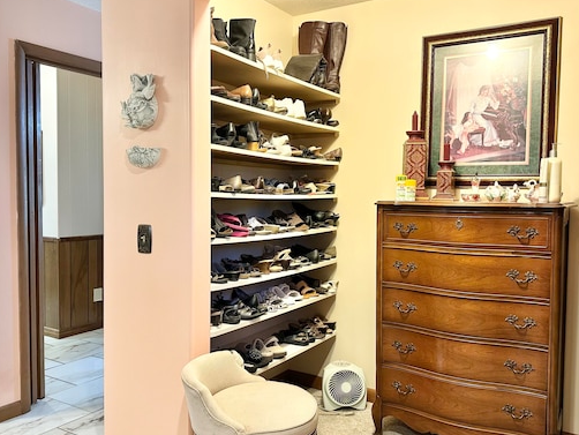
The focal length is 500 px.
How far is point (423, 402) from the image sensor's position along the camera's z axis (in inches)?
103

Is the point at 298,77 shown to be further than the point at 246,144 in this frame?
Yes

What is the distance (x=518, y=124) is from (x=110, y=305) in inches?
93.5

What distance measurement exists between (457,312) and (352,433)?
95cm

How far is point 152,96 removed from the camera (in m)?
2.15

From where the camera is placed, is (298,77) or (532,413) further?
(298,77)

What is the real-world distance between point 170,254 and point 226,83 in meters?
1.15

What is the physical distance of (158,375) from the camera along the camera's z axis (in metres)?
2.21

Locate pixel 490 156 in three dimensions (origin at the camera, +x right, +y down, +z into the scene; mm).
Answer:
(1157, -351, 2890)

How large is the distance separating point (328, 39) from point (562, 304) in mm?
2104

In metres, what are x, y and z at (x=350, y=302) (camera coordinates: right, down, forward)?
(0.41, 0.58, 3.40)

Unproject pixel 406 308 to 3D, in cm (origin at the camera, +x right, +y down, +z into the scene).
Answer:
(63, 49, 267)

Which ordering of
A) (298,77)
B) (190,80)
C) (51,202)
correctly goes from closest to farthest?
(190,80), (298,77), (51,202)

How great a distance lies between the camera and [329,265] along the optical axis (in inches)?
136

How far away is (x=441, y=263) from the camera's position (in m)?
2.56

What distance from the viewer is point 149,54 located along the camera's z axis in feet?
7.15

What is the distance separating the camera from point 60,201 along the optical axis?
4559mm

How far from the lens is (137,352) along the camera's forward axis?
227cm

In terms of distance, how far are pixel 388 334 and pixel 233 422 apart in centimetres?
123

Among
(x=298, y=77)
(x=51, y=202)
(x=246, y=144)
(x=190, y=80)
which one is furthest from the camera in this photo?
(x=51, y=202)

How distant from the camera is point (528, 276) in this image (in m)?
2.35

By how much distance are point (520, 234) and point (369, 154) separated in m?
1.18

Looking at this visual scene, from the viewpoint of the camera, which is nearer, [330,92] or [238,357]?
[238,357]
